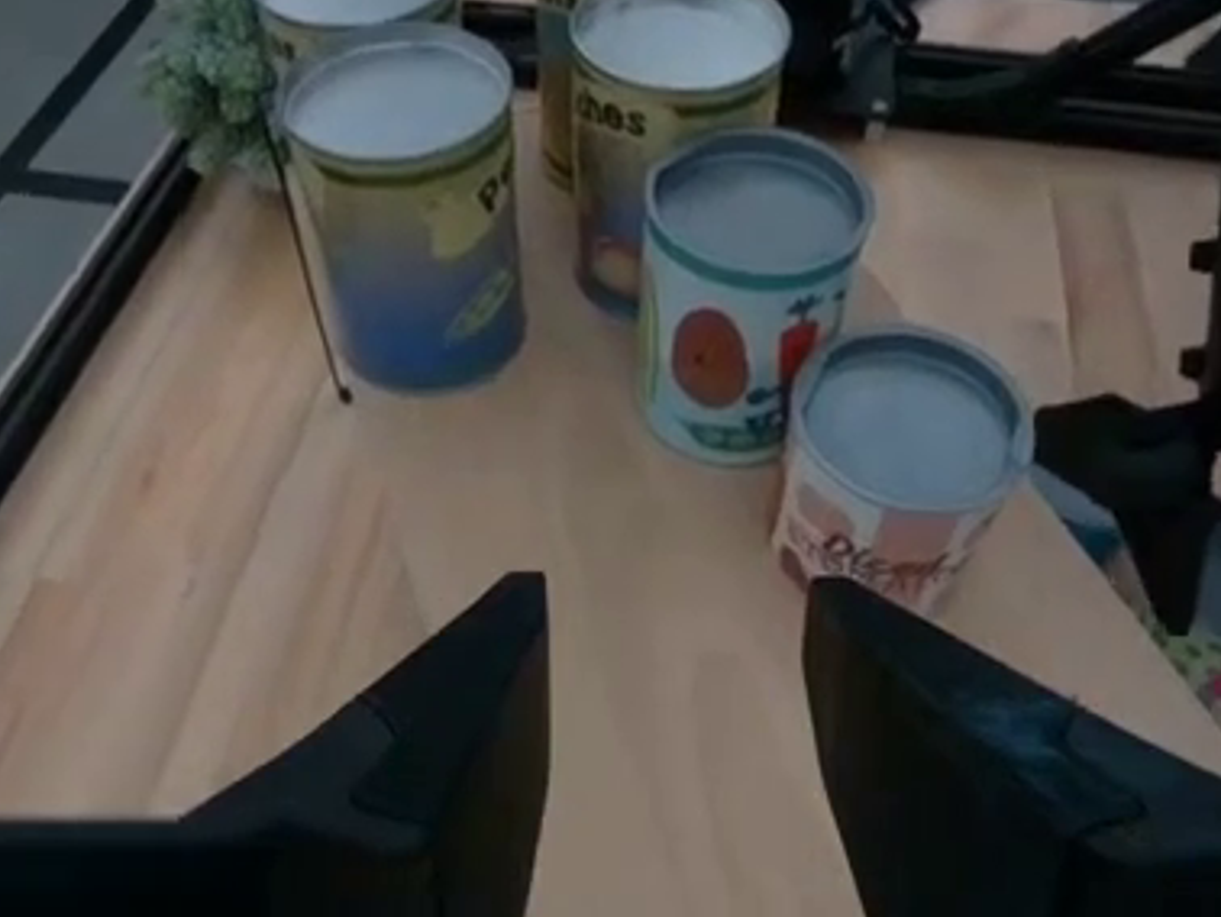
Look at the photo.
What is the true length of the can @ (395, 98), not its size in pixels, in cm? 11.4 cm
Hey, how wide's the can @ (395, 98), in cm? 5.9 cm
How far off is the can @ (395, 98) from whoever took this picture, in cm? 29.9 cm
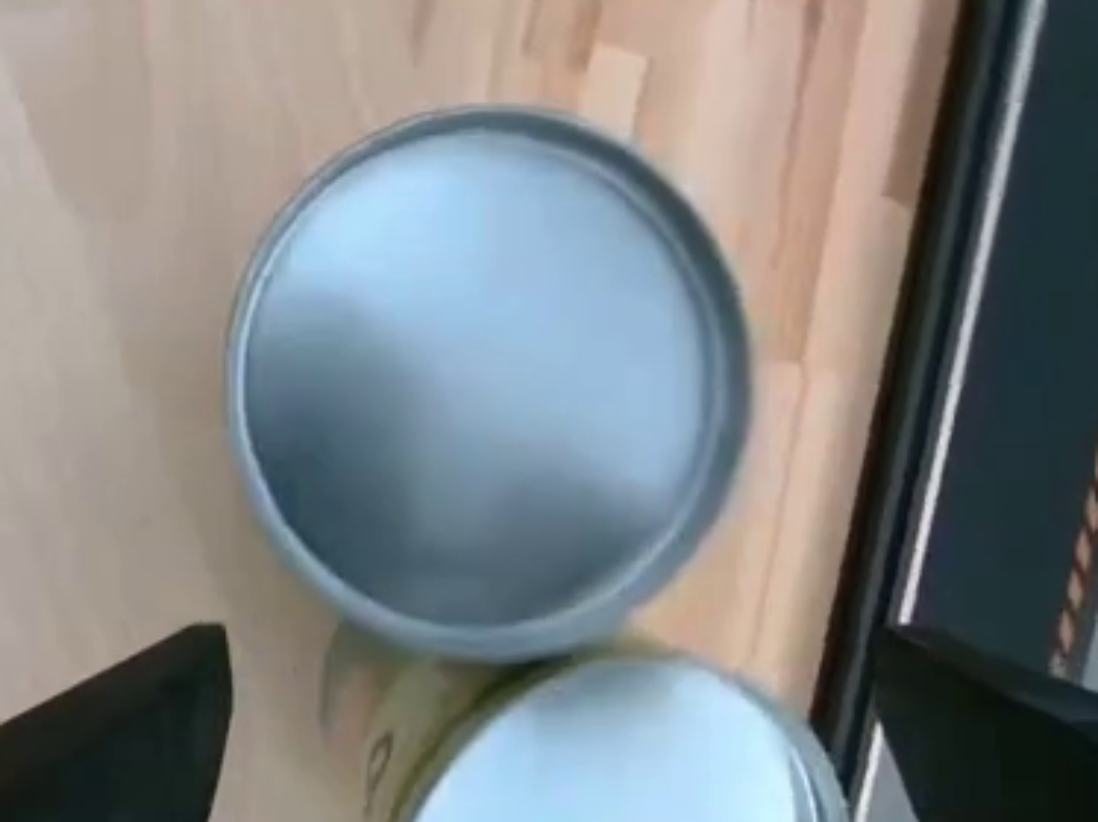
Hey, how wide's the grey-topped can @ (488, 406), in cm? 6.9 cm
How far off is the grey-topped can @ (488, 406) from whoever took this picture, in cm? 12.2 cm
